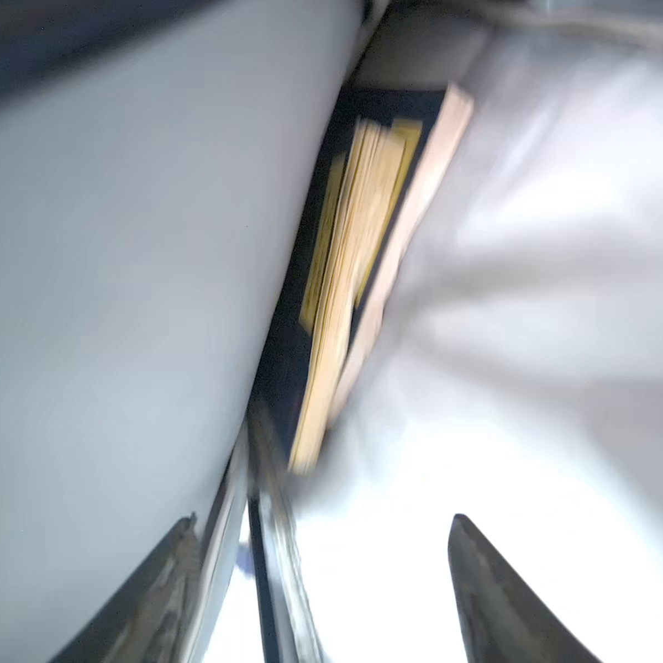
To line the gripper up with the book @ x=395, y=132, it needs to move 1.5 in right.
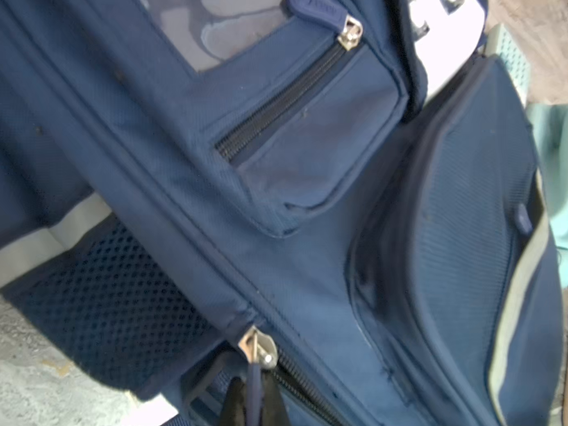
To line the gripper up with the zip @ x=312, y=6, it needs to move 1.2 in right.
